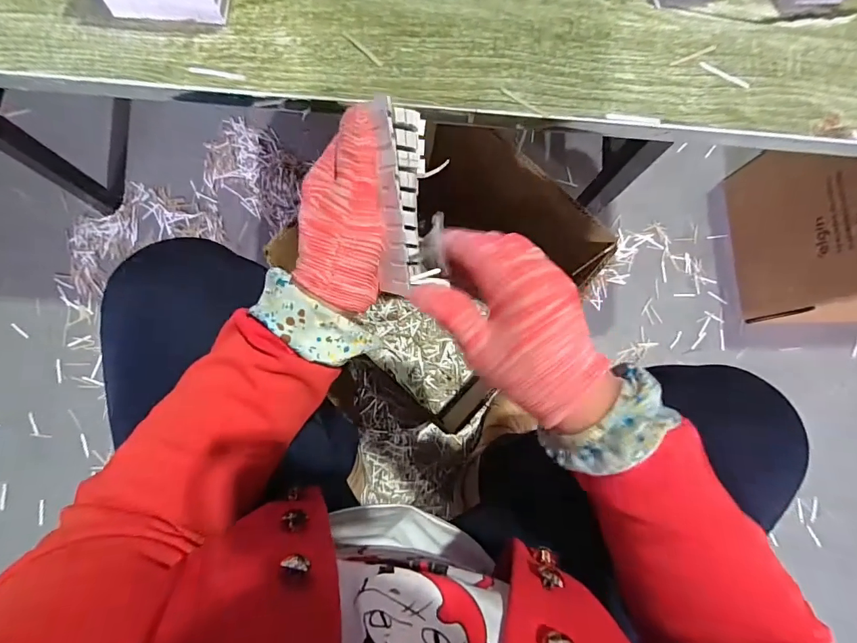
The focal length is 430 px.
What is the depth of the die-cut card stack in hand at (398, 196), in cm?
26.8
